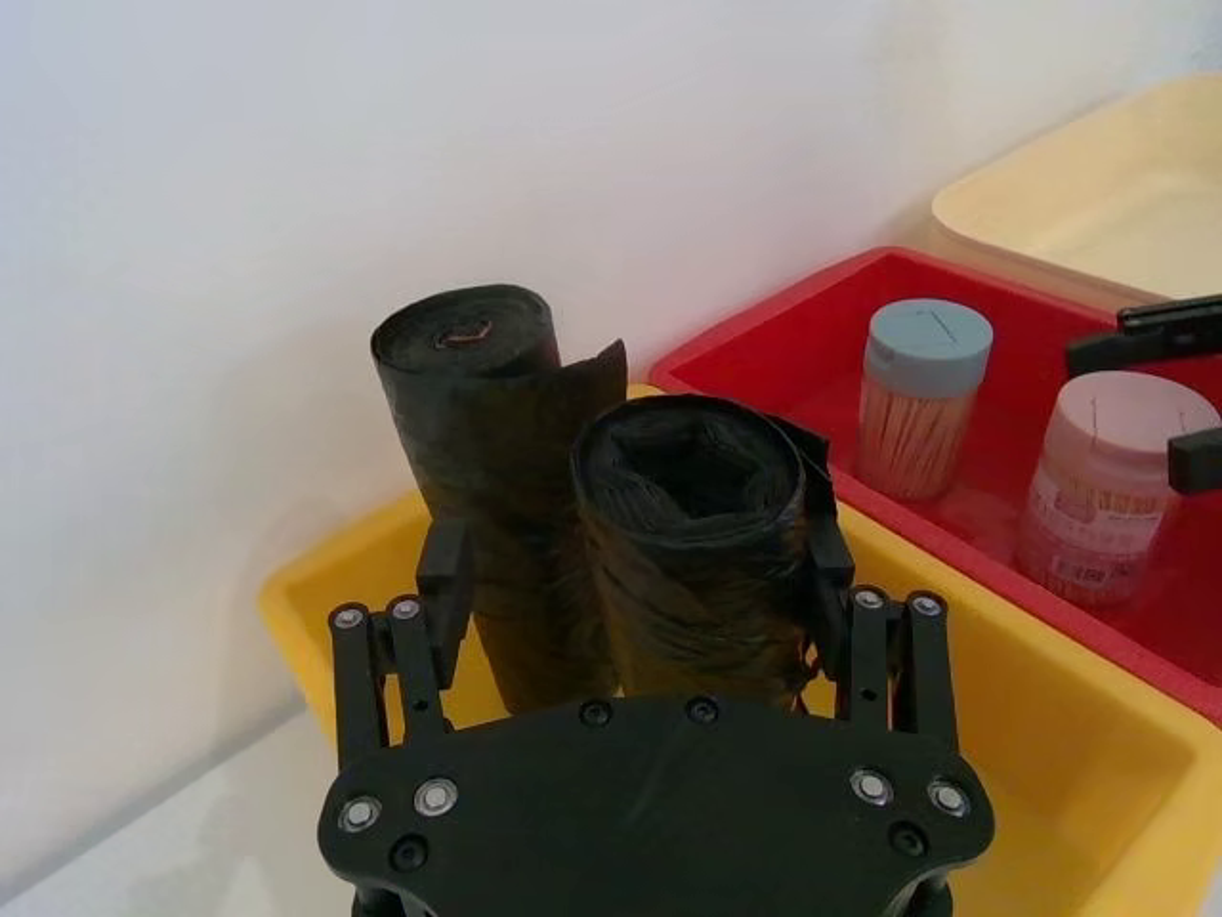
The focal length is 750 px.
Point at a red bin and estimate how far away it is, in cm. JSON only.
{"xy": [764, 319], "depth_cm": 37.1}
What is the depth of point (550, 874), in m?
0.09
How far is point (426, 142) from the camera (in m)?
0.24
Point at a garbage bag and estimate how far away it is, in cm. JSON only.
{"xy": [695, 612], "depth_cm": 15.1}
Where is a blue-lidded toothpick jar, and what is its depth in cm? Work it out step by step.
Location: (923, 400)
Opposite edges: (862, 389), (973, 408)
Apparent size = √((973 - 862)² + (408 - 389)²) = 113 px
True size ≈ 4.6 cm
Distance from the camera = focal length · true size / apparent size = 750 · 4.6 / 113 = 30.5 cm
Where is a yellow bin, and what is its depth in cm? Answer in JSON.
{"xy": [314, 583], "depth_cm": 26.0}
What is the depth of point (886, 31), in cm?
38.3
